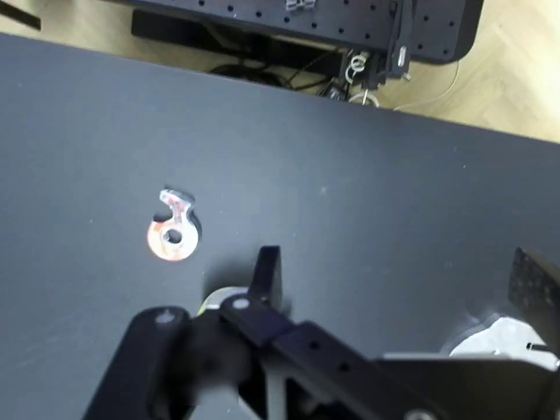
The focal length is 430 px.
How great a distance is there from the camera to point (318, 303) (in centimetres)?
60.5

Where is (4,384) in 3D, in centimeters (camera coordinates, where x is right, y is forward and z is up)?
(-38.5, 63.9, -24.6)

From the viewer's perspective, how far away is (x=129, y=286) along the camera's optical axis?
0.604m

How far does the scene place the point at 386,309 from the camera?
605 millimetres

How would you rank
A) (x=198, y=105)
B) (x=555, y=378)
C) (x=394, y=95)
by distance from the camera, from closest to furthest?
(x=555, y=378), (x=198, y=105), (x=394, y=95)

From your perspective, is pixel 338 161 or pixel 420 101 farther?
pixel 420 101

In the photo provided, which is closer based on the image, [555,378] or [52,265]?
[555,378]

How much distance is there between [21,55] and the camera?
0.540m

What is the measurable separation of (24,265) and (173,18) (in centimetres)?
84.8

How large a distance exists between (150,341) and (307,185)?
1.554 ft

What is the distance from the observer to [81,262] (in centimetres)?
59.7

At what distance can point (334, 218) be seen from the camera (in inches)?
22.66

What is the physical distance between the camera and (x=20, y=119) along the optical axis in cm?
55.6

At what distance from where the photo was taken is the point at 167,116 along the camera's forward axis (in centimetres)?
55.1

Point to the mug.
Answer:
(220, 297)

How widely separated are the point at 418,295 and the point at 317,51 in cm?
84.5

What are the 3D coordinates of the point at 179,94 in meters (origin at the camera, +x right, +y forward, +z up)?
(-0.123, 0.545, 0.143)

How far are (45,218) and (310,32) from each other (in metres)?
0.408
